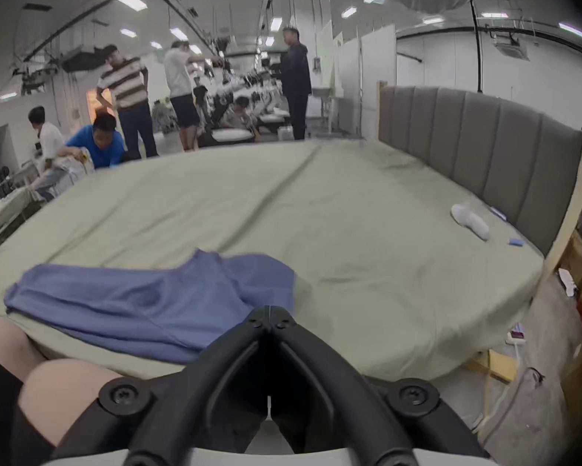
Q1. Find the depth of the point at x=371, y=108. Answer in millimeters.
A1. Depth: 2741 mm.

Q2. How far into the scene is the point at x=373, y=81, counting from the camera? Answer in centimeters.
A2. It's 243.8 cm away.

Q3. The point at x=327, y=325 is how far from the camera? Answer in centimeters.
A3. 25.3 cm, roughly.

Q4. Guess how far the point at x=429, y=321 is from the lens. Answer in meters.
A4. 0.243 m, roughly.

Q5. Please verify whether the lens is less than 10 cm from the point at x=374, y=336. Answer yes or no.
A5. no

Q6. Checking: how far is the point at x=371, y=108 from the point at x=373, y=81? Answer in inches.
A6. 16.7 in or so.

